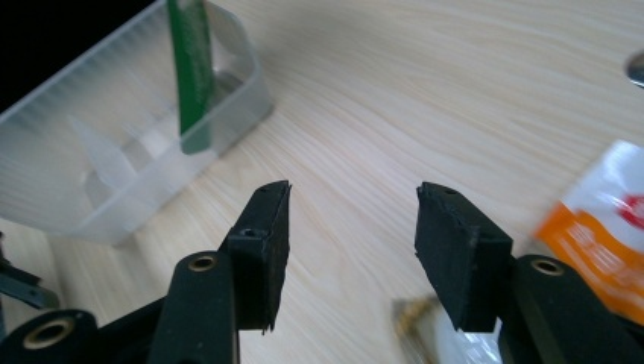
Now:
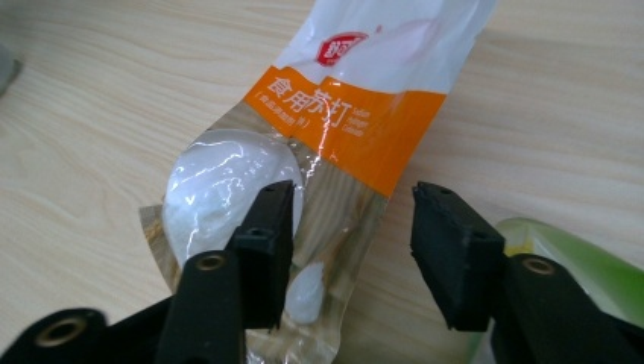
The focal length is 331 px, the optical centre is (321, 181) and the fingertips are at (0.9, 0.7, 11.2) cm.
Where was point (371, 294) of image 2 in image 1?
out of view
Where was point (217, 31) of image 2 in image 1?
[478, 134]
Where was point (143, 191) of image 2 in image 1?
[384, 277]
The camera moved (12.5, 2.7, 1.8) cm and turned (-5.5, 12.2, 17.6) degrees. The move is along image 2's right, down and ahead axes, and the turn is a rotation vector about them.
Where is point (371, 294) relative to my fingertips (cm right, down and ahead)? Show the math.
Same point in image 1: out of view, so can't triangulate
Depth by eye ≈ 15.8 cm
Right of the camera = (x - centre x) · depth / focal length = (371 - 321) · 15.8 / 331 = 2.4 cm
Down from the camera = (y - centre y) · depth / focal length = (294 - 181) · 15.8 / 331 = 5.4 cm
From the fingertips = (right, down, depth) - fingertips = (2.4, 5.4, 15.8) - (0.9, 0.7, 11.2) = (1.5, 4.7, 4.6) cm
Between the fingers? no
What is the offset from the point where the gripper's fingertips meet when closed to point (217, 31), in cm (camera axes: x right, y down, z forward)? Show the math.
Same point in image 1: (478, 134)
Lens distortion: small
Corrected for the turn = (478, 134) rotated by (5.5, -12.2, -17.6) degrees = (377, 73)
Shift in x = 377 - 217 = 160 px
Pixels from centre = 377 - 321 = 56 px
Depth = (focal length · move right - pixels from centre · move ahead) / shift = (331 · 12.5 - 56 · 1.8) / 160 = (4137.5 - 100.8) / 160 = 4036.7 / 160 = 25.2 cm
Right of the camera ≈ -8.0 cm
Down from the camera ≈ -11.6 cm
From the fingertips = (right, down, depth) - fingertips = (-8.0, -11.6, 25.2) - (0.9, 0.7, 11.2) = (-8.9, -12.3, 14.0) cm
Between the fingers? no
